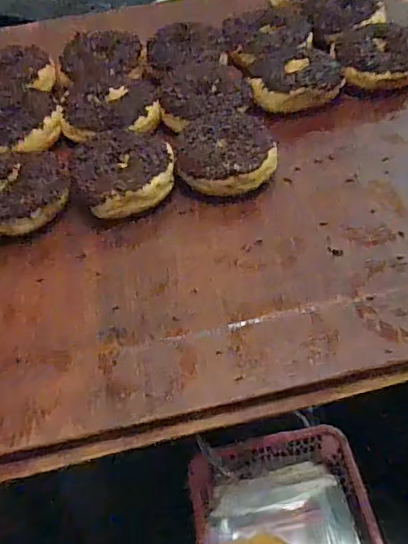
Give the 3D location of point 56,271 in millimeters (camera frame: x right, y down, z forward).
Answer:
(-117, -1, 413)

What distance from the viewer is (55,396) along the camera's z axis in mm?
355

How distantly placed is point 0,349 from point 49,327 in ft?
0.12

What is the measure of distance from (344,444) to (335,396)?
349 millimetres

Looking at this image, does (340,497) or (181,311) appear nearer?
(181,311)

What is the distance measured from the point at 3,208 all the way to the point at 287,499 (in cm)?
47.2

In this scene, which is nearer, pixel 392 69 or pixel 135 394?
pixel 135 394

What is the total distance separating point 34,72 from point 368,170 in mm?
359

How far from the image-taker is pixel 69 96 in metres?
0.51

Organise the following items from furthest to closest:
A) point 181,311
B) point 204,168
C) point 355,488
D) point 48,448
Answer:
point 355,488, point 204,168, point 181,311, point 48,448

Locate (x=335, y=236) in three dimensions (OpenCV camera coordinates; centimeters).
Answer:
(10.5, -2.9, 41.6)

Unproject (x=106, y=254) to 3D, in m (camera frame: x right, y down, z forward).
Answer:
(-0.079, -0.015, 0.423)

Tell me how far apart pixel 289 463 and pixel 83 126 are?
0.47m

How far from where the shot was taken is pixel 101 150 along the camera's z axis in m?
0.46

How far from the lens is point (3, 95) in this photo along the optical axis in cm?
51.4

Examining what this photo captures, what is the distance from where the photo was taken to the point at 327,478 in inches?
26.16

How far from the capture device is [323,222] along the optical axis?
0.43m

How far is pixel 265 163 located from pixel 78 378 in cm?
22.6

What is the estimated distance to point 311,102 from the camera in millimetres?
499

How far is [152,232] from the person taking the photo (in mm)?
433

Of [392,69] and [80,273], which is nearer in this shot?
[80,273]

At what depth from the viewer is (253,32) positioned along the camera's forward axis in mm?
570

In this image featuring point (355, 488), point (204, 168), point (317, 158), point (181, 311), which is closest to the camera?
point (181, 311)
